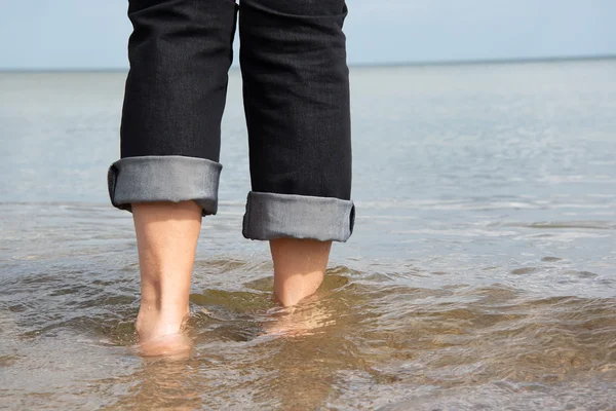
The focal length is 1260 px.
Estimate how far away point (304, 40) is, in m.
2.00
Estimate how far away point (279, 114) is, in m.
2.02
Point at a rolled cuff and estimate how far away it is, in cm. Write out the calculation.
Position in the image: (164, 181)
Endpoints: (107, 180), (218, 182)
Apparent size = √((218 - 107)² + (182 - 180)²) = 111 px
True size ≈ 17.0 cm
Distance from the camera = focal length · true size / apparent size = 1260 · 17.0 / 111 = 193.0 cm
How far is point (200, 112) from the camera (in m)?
1.97
